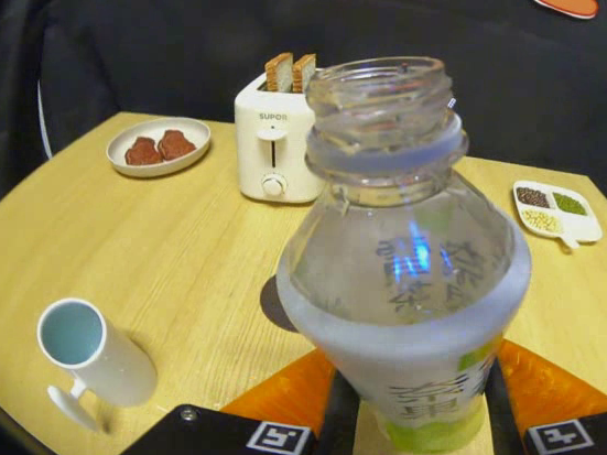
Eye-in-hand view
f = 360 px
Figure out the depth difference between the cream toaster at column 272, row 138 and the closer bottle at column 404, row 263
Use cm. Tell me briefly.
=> Just about 34.3 centimeters.
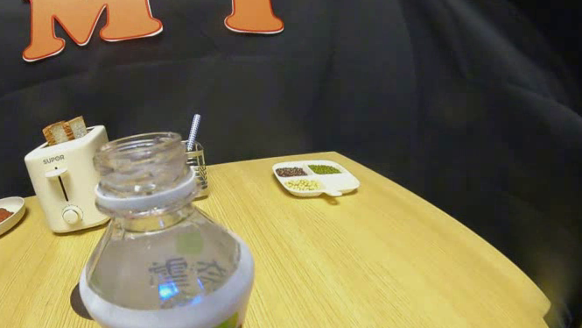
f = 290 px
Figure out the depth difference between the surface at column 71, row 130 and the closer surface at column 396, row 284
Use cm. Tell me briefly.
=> Just about 9.8 centimeters.
